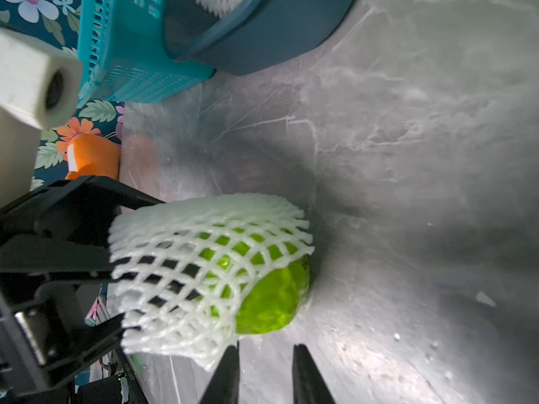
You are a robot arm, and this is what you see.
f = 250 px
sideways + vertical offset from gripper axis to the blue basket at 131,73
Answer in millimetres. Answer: To center the blue basket at 131,73 on the tool axis, the gripper moves 124 mm to the left and 92 mm up.
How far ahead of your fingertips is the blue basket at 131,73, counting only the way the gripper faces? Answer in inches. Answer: 8.3 in from the fingertips.
